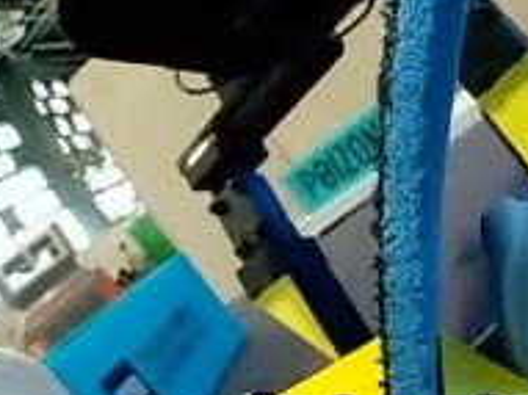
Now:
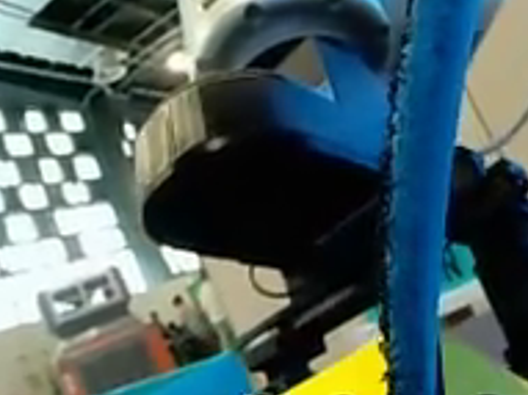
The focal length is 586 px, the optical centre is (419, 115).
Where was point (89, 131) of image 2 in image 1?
[1, 100]
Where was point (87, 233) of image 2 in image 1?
[20, 202]
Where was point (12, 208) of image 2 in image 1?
out of view
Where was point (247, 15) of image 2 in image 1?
out of view
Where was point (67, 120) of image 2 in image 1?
out of view
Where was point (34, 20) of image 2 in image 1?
out of view
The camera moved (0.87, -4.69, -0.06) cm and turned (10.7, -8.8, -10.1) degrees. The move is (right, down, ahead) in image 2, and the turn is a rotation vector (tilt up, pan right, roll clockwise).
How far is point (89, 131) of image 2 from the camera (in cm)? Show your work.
In image 1: (1, 100)
Lens distortion: too large to triangulate
Depth by eye ≈ 731.4 cm
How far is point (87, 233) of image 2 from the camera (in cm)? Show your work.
In image 1: (20, 202)
Lens distortion: too large to triangulate
Depth by eye ≈ 656.9 cm
